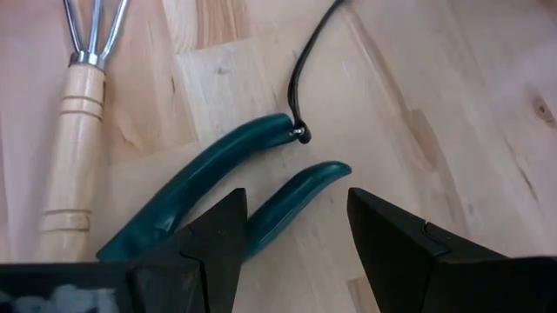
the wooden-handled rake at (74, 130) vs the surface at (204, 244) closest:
The surface at (204, 244).
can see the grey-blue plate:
Nope.
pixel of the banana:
Not in this picture.
